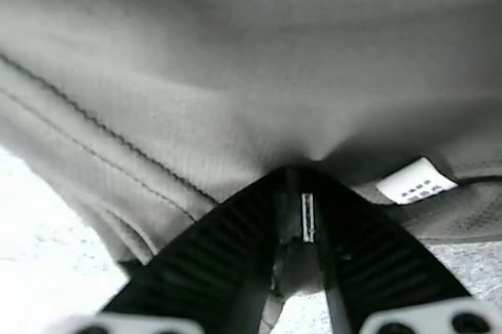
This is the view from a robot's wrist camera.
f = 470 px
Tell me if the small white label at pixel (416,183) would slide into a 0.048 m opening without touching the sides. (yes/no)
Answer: Yes.
